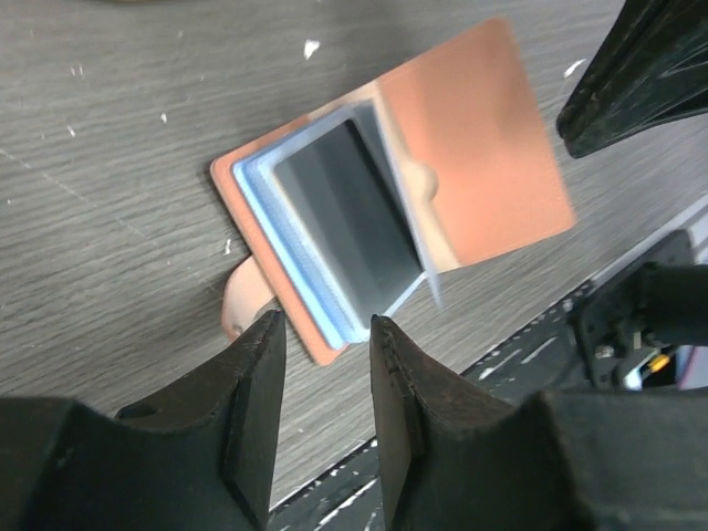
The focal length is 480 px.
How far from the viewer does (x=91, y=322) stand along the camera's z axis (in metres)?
0.170

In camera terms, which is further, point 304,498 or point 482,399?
point 304,498

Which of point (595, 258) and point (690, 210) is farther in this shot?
point (690, 210)

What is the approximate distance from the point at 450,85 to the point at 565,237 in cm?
18.5

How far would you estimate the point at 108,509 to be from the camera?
4.0 cm

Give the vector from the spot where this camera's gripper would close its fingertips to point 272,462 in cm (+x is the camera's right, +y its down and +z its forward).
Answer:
(-1.2, 3.1, -2.9)

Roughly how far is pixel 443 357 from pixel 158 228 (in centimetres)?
16.8

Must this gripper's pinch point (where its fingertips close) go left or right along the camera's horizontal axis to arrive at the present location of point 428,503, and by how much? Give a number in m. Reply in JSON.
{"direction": "right", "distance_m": 0.019}

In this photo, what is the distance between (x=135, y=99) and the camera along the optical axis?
0.182 meters

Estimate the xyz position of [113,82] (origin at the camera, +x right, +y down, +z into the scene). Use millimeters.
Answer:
(-92, -70, 178)

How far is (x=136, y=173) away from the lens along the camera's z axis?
18.2cm

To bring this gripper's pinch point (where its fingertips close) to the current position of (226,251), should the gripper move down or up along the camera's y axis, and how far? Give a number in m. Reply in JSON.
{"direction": "up", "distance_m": 0.025}

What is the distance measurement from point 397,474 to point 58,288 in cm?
14.1

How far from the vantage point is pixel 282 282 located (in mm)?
206

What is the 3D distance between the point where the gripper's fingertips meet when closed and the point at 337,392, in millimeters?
92

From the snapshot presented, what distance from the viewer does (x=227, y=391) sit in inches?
3.34

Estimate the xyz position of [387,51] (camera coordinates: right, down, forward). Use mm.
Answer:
(18, -115, 258)

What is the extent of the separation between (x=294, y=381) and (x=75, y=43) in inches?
6.35

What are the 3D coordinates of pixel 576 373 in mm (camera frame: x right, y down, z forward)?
(158, 77, 345)

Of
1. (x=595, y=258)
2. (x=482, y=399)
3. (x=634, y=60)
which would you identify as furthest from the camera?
(x=595, y=258)

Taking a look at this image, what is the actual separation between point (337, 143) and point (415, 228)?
58 millimetres

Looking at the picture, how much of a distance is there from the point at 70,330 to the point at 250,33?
146mm

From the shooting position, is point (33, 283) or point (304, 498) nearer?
point (33, 283)

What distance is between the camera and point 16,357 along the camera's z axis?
0.156 metres

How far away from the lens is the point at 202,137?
0.648 feet

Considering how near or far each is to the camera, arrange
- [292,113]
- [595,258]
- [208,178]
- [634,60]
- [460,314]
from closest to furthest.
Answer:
[634,60], [208,178], [292,113], [460,314], [595,258]

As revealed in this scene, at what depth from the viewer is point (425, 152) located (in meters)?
0.226
